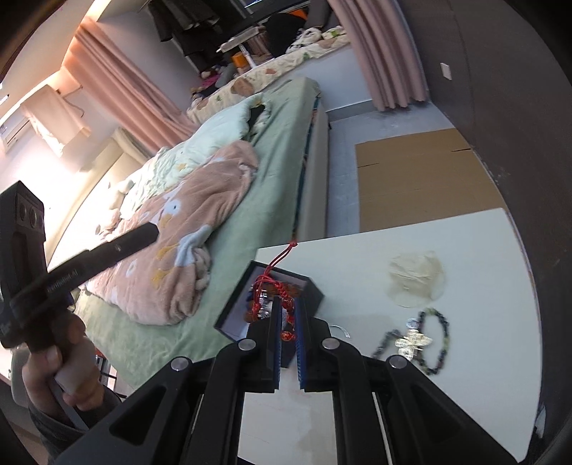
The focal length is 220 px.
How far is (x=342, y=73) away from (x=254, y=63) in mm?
688

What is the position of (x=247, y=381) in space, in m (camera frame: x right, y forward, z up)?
(-0.014, 0.066, -0.048)

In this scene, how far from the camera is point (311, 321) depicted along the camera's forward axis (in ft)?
0.328

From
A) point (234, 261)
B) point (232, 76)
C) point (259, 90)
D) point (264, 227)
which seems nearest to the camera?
point (234, 261)

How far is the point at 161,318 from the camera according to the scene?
0.403 meters

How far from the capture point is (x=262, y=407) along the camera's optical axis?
242 mm

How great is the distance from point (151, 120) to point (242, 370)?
7.566 ft

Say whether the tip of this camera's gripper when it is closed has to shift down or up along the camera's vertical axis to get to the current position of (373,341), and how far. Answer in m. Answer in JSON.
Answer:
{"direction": "down", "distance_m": 0.080}

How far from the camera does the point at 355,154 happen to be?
3.828ft

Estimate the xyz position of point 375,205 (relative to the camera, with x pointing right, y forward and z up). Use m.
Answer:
(0.397, 0.907, 0.176)

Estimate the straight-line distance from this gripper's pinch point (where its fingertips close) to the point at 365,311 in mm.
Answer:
173

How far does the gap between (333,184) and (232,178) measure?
2.223 ft

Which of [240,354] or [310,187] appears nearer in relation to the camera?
[240,354]

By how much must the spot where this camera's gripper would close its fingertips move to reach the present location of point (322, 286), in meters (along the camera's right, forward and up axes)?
(0.052, 0.184, -0.023)

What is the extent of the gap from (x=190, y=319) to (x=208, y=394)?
41.0cm

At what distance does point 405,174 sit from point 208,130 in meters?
0.937

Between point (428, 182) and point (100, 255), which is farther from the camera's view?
point (428, 182)

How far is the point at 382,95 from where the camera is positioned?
113.3cm

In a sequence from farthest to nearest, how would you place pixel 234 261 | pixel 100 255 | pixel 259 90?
pixel 259 90 → pixel 234 261 → pixel 100 255

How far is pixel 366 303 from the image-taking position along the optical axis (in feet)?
0.872

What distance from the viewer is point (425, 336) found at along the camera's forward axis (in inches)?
7.89

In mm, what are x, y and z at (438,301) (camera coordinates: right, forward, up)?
(186, 215, -69)

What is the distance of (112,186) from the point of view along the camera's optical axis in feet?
4.281

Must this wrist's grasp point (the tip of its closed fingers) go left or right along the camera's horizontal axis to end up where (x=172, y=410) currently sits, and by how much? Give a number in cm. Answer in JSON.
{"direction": "left", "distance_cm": 3.3}

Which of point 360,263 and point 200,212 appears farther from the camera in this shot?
point 200,212

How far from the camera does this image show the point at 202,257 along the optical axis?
459 mm

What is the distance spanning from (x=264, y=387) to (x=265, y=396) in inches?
9.58
